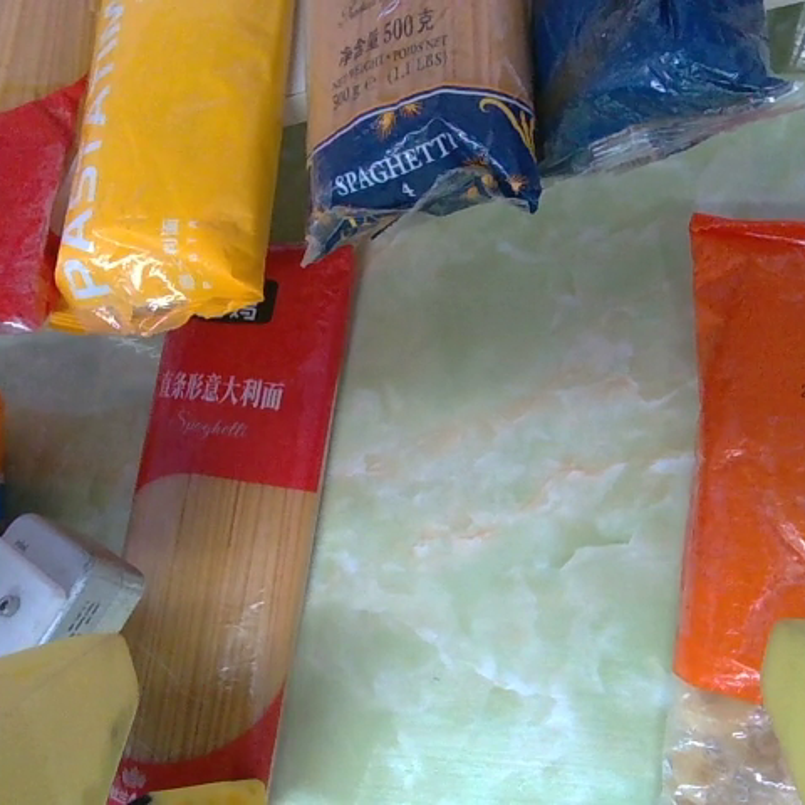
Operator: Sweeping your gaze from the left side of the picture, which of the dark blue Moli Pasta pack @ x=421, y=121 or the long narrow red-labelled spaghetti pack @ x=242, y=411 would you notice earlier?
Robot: the long narrow red-labelled spaghetti pack
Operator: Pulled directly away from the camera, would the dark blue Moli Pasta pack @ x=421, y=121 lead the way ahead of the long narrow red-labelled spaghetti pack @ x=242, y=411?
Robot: no
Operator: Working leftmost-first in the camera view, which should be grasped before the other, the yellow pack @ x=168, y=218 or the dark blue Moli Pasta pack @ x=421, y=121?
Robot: the yellow pack
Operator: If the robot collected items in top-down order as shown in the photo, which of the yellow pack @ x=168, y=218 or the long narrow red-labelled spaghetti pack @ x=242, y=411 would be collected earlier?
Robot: the yellow pack
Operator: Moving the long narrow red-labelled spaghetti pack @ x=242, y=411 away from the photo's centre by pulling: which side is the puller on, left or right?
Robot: left
